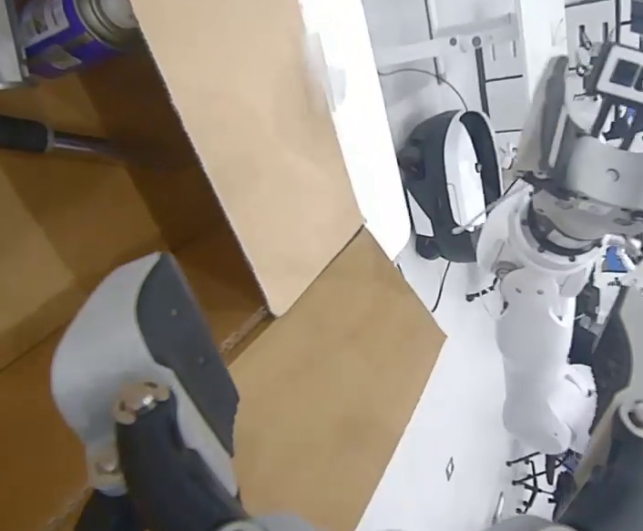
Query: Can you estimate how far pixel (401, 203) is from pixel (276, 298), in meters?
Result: Looks like 0.509 m.
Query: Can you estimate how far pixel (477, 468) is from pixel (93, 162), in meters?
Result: Looks like 3.487 m.
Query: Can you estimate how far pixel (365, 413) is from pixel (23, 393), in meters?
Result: Looks like 0.201 m.
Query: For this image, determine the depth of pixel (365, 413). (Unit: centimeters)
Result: Somewhere near 28.5 cm.
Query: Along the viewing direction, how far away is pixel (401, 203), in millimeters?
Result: 730 mm or so.
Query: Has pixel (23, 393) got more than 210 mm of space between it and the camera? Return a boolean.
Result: true
